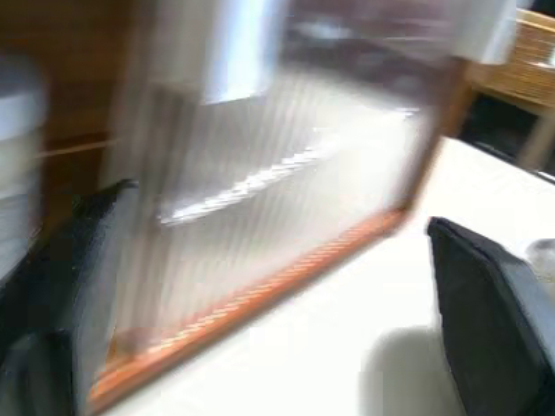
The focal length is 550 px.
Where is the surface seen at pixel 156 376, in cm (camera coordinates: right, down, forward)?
(-5.3, 7.4, 24.1)

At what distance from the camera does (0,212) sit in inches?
7.56

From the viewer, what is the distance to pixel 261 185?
0.778ft

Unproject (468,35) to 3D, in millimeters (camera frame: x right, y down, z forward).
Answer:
(110, -100, 316)

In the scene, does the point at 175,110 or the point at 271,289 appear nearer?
the point at 175,110

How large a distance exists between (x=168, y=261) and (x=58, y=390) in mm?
137

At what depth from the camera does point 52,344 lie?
73mm

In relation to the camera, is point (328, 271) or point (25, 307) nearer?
point (25, 307)

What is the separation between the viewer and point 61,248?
85 mm

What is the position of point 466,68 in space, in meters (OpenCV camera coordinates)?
(0.120, -0.089, 0.347)

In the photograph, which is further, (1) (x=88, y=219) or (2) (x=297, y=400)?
(2) (x=297, y=400)

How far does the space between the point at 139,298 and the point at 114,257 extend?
0.124 meters

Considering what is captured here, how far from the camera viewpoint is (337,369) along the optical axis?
26.9 centimetres

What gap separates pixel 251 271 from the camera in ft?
0.901

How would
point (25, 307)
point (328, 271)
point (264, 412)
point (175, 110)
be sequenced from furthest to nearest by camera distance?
point (328, 271)
point (264, 412)
point (175, 110)
point (25, 307)

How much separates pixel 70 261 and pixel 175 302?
155mm

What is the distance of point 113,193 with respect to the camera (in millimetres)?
104

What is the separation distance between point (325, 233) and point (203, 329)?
0.336 ft

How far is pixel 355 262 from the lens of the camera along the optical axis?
0.344m

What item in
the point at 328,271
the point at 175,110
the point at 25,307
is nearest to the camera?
the point at 25,307

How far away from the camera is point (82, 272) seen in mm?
81

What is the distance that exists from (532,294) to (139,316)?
0.167 meters

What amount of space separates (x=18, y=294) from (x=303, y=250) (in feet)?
0.794
